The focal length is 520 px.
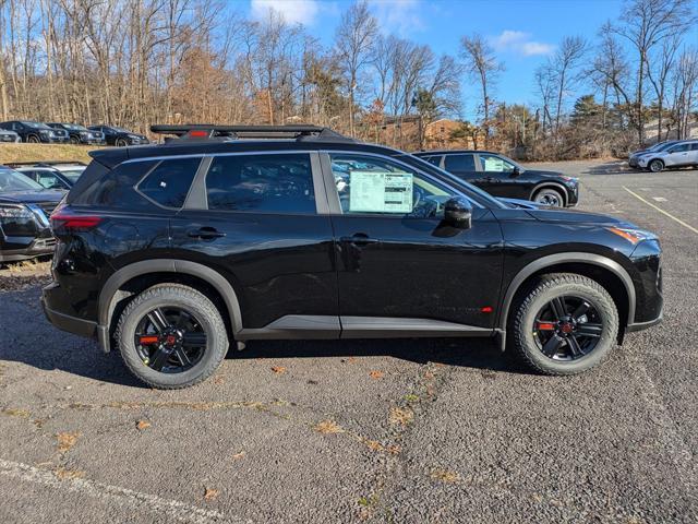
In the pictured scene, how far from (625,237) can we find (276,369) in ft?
9.21

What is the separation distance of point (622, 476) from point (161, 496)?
2369 millimetres

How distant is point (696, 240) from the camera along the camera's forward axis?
9039 millimetres

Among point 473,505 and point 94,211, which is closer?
point 473,505

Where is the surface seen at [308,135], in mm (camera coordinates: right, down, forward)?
(-320, -985, 4051)

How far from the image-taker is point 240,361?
430 cm

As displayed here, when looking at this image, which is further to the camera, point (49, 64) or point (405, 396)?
point (49, 64)

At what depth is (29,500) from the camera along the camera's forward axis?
2.61 m

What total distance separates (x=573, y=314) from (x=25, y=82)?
53.5 meters

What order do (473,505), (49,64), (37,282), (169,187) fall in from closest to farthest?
(473,505) → (169,187) → (37,282) → (49,64)

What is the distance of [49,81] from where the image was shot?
4403 centimetres

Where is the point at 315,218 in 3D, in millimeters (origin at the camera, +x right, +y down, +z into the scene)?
(-236, -306, 3680)

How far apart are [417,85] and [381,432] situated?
57.8 meters

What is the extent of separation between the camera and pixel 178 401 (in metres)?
3.64

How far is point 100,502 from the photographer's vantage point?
2588 mm

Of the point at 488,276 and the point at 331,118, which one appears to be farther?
the point at 331,118

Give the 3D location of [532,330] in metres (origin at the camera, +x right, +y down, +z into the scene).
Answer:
(1.34, 0.50, 3.78)

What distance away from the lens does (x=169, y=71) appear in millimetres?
40031

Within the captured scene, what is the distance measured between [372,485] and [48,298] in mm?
2812

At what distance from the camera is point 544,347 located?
12.6 feet

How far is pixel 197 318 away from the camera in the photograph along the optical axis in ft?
12.2

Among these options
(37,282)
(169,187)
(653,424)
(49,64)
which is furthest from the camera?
(49,64)

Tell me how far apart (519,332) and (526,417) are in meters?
0.67
